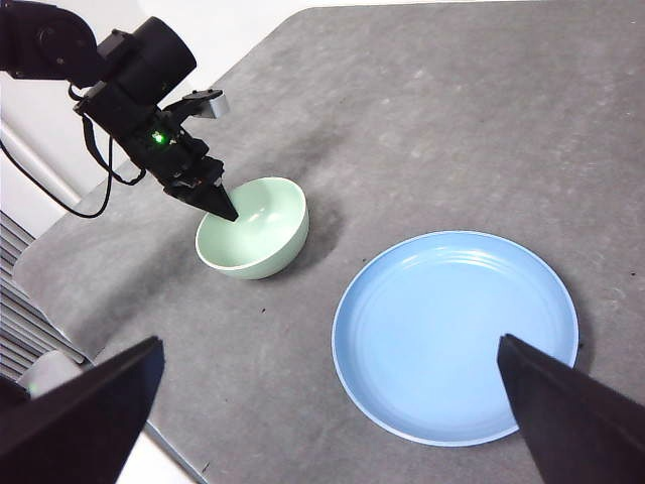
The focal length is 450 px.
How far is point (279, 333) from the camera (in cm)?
46.4
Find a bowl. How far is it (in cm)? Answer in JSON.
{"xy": [264, 237], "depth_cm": 56.1}
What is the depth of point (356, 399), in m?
0.366
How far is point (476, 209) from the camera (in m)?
0.480
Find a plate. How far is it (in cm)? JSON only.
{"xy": [456, 338], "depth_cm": 39.4}
